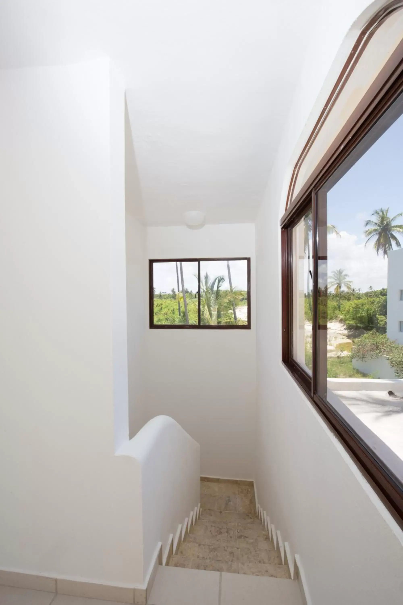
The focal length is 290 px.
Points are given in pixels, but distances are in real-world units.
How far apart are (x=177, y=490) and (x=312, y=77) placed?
2.48 metres

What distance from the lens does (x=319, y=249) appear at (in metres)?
1.35

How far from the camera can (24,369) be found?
1399 millimetres

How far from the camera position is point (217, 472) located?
4109 millimetres

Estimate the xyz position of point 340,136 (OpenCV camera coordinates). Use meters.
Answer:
(0.48, -0.58, 1.00)

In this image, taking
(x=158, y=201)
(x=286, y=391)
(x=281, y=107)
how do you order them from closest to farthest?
(x=281, y=107)
(x=286, y=391)
(x=158, y=201)

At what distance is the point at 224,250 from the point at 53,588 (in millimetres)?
3507

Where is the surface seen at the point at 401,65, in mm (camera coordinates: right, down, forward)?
(448, -530, 646)

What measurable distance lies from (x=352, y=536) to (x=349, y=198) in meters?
1.10

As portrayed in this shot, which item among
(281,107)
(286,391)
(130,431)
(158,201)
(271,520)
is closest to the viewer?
(281,107)

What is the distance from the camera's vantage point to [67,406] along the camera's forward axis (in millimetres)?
1384

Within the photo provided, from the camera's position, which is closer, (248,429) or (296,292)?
(296,292)

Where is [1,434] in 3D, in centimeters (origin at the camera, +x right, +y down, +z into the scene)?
(-98, 65, 142)

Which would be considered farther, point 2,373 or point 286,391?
point 286,391

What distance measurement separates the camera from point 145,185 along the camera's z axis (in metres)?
2.70

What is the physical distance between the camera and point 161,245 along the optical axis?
4.13 meters

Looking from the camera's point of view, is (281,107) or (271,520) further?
(271,520)

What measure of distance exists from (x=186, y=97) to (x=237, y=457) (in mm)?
4180

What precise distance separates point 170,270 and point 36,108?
2.86 m

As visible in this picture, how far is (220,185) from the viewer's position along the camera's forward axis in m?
2.71

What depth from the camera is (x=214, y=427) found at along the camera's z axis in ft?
13.4

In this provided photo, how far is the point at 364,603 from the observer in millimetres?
799

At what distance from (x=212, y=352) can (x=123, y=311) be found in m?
2.71
